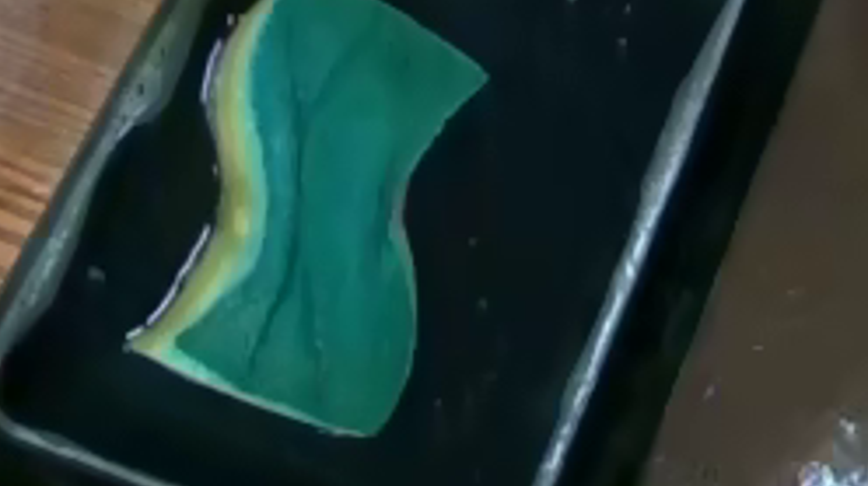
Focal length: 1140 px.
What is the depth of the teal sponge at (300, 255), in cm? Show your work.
Actual size ≈ 12.2 cm
Opposite edges: (252, 404), (384, 2)
Apparent size = √((384 − 252)² + (404 − 2)²) = 423 px
Distance = focal length × actual size / apparent size = 1140 × 12.2 / 423 = 32.9 cm
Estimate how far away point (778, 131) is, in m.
0.412
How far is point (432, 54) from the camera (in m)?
0.352
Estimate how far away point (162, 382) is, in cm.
31.3
